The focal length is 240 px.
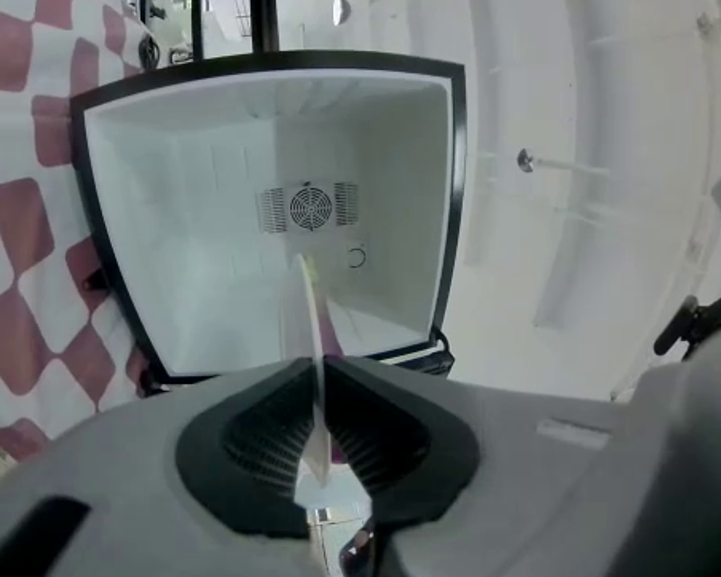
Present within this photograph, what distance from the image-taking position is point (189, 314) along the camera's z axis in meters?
0.356

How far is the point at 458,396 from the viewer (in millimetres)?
77

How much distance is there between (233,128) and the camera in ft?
1.059

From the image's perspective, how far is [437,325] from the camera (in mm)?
403

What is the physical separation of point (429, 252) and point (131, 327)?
1.411 feet

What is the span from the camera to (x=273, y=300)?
475 millimetres

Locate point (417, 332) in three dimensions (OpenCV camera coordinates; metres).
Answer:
(0.094, 0.073, 0.410)

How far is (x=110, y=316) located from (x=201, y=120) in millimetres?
323

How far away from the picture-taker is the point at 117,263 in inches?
7.66

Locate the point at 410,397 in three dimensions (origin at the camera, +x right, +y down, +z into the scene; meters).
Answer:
(0.017, 0.035, 0.078)

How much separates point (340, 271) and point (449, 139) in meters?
0.347

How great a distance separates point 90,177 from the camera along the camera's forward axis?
14.0 cm

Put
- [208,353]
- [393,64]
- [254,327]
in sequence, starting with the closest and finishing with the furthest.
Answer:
[393,64] < [208,353] < [254,327]

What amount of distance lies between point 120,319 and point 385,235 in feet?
1.472

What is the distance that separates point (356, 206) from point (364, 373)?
0.428m

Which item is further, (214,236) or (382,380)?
(214,236)

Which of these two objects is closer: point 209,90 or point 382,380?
point 382,380

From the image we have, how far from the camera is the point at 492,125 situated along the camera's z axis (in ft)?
9.070

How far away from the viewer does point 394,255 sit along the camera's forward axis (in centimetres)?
42.8

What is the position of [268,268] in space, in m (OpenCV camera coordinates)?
(-0.190, -0.039, 0.476)

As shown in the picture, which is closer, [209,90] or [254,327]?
[209,90]

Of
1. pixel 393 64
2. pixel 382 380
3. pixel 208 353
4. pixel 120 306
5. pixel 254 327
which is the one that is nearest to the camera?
pixel 382 380

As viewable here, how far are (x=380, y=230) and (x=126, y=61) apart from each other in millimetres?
566
